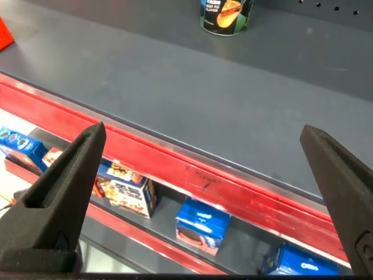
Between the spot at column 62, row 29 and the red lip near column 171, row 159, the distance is 27.2 centimeters.
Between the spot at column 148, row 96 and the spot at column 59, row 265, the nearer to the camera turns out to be the spot at column 59, row 265.
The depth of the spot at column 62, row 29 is 37.5 centimeters.
